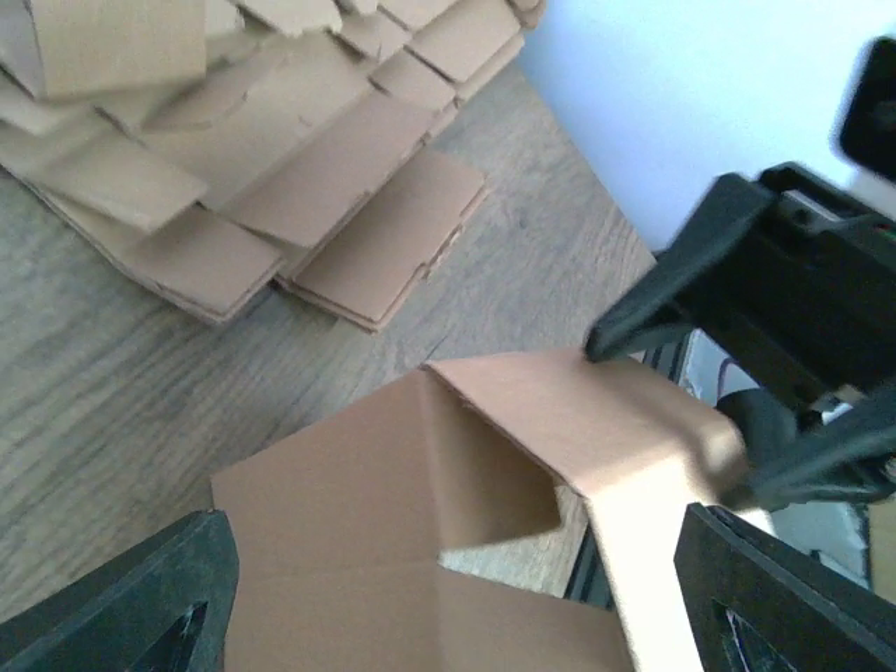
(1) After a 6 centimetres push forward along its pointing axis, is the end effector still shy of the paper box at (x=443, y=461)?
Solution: No.
